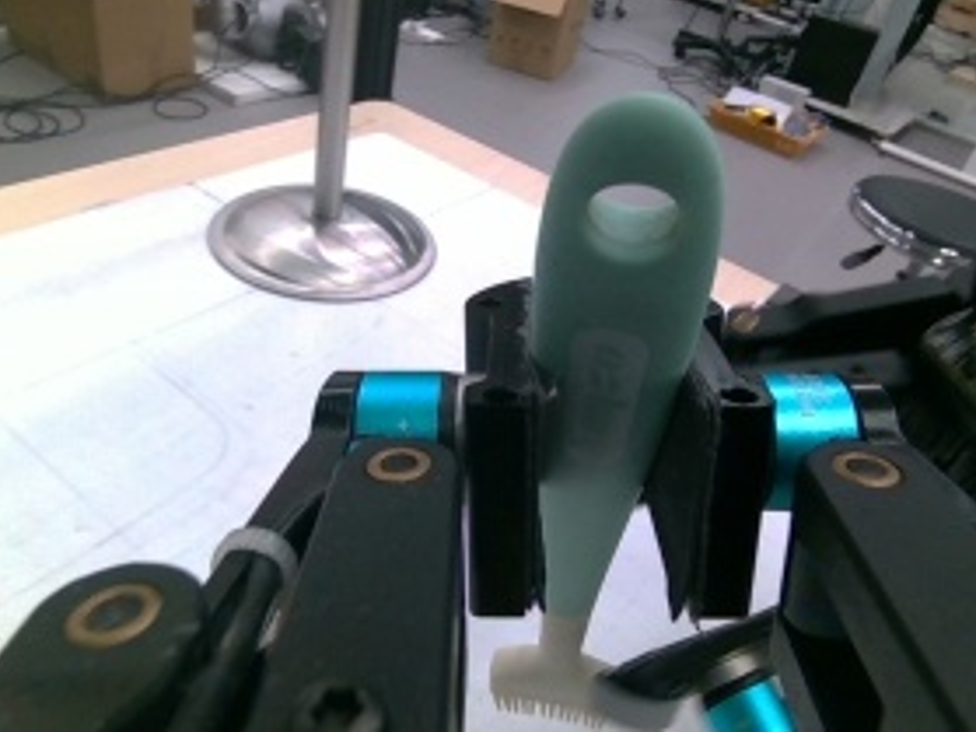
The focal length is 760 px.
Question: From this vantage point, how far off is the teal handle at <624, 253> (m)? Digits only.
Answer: 0.085

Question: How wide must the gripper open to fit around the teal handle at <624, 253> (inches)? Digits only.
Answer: 0.7

